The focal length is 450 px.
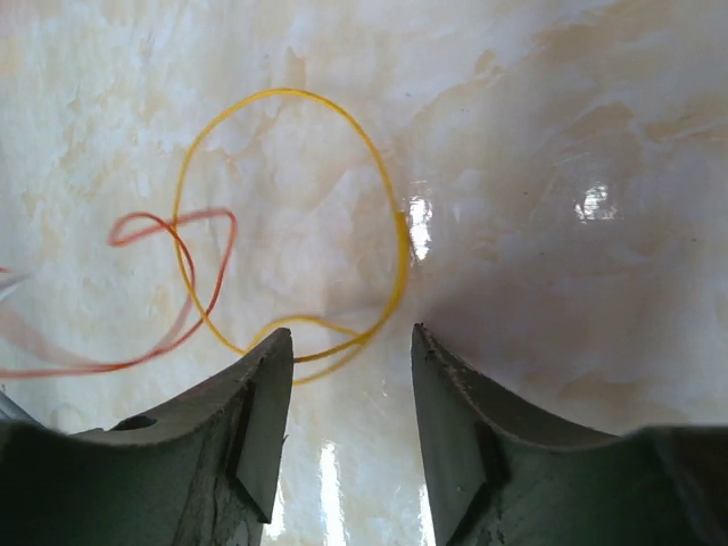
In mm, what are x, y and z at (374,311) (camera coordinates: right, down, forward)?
(4, 12, 163)

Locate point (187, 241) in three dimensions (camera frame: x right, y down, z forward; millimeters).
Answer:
(-94, -19, 236)

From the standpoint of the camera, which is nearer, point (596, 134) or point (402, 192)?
point (596, 134)

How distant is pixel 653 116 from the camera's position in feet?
0.334

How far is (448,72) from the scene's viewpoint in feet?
0.430

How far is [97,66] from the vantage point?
0.270 m

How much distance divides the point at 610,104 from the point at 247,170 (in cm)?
14.2

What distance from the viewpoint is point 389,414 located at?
167mm

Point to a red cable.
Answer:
(192, 263)

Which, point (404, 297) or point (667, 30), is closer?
point (667, 30)

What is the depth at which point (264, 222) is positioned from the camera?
194 millimetres

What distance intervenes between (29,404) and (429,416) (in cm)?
57.8

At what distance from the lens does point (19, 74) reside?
0.354 metres

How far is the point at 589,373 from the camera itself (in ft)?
0.393

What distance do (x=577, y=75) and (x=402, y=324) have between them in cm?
9.1

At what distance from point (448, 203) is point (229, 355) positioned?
0.480 feet

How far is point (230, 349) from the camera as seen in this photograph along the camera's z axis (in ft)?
0.746

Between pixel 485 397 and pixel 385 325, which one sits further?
pixel 385 325
